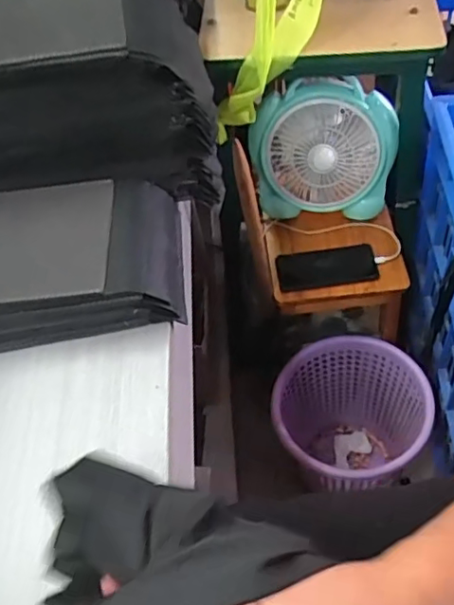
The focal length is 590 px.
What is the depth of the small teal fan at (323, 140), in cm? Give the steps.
Edge pixels: (247, 146), (398, 146)
Real size ~ 25.7 cm
Size in pixels = 398 - 247 = 151 px
Distance from the camera = focal length * real size / size in pixels = 590 * 25.7 / 151 = 100.4 cm
